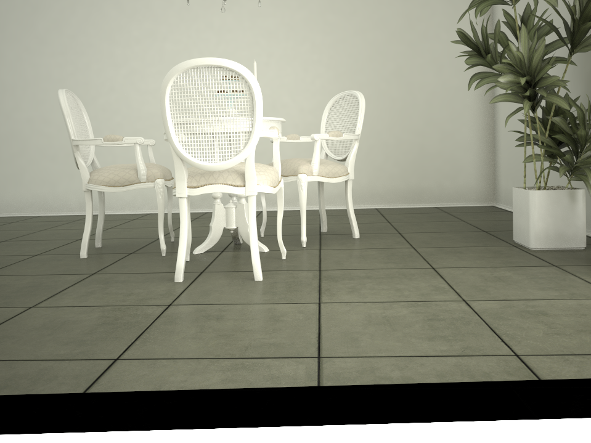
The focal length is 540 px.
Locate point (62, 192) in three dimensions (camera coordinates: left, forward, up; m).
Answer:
(2.53, 5.91, 0.32)

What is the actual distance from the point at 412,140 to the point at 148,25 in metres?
3.07

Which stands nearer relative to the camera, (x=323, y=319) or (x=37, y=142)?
(x=323, y=319)

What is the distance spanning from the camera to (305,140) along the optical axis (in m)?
4.09

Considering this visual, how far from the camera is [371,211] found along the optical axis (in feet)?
18.1

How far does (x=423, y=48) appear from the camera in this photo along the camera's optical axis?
5.54m

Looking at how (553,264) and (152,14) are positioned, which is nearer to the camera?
(553,264)

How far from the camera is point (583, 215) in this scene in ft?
10.5

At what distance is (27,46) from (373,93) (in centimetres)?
375

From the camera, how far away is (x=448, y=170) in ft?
18.7

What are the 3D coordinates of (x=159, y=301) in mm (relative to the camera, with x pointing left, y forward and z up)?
(574, 2349, -337)

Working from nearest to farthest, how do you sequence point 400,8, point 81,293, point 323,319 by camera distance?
point 323,319
point 81,293
point 400,8

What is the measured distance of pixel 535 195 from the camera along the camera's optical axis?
3.19 m

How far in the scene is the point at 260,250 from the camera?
11.2ft

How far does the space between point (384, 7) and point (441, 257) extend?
3.43m

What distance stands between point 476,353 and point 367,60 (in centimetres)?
444

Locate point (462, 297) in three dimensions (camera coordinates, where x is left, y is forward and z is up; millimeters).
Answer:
(-686, 2273, -312)

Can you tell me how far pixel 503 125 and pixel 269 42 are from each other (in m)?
2.54

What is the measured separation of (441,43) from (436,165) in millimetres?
1275

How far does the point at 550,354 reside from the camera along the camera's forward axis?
5.40 feet

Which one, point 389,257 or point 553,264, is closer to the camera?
point 553,264

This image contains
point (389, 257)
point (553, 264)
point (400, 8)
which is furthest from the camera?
point (400, 8)

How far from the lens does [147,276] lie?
9.26ft
